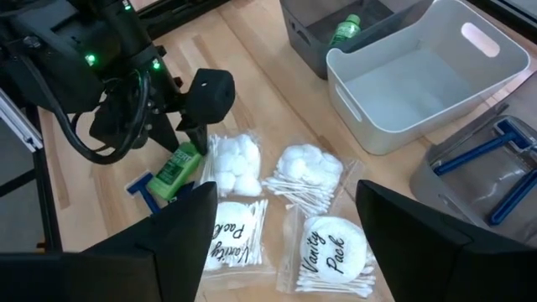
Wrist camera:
Estimate the physical length of the green bottle near (x=179, y=167) from the picture. Answer in cm. Round it.

around 8 cm

For a two-finger grasp, how wide is the green bottle near (x=179, y=167)? Answer in cm. Round it.

around 4 cm

